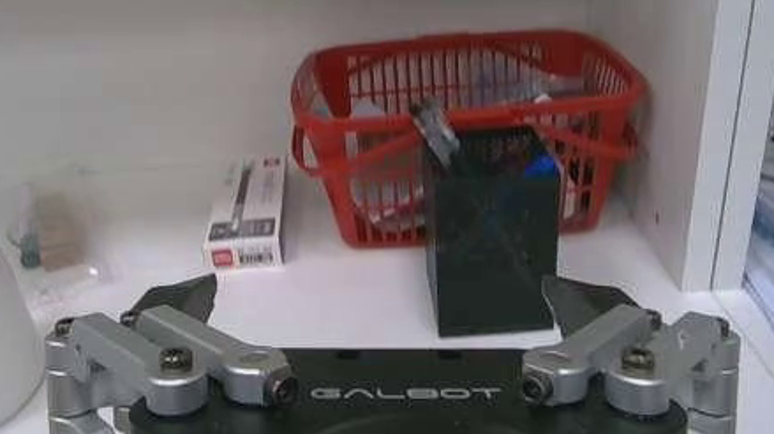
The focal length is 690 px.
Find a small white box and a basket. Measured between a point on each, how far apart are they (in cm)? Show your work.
Small white box: at (253, 214), depth ≈ 54.1 cm
Basket: at (494, 117), depth ≈ 44.5 cm
Difference across the image ≈ 18.5 cm
Depth difference = 54.1 − 44.5 = 9.6 cm
Straight-line distance = √(difference across the image² + depth difference²) = √(18.5² + 9.6²) = 20.8 cm
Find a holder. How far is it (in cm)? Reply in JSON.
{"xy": [492, 228], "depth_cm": 39.2}
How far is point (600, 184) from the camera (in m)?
0.495
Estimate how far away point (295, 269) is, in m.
0.507
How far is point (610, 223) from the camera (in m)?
0.525
